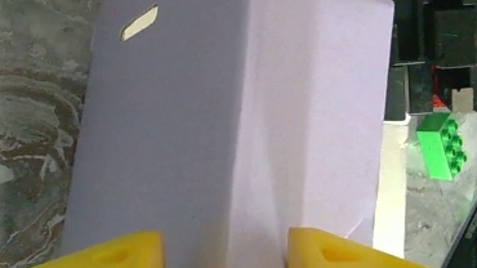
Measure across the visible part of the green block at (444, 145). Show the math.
Physical size ≈ 3.3 cm
Opposite edges: (423, 152), (462, 141)
Apparent size = √((462 − 423)² + (152 − 141)²) = 41 px
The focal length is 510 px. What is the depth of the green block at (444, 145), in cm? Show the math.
Distance from the camera = focal length × physical size ÷ apparent size = 510 × 3.3 ÷ 41 = 41.0 cm
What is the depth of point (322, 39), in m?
0.100
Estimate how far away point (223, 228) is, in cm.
8.6
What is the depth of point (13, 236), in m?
0.195
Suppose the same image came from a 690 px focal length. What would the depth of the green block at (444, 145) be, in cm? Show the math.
Distance from the camera = focal length × physical size ÷ apparent size = 690 × 3.3 ÷ 41 = 55.5 cm
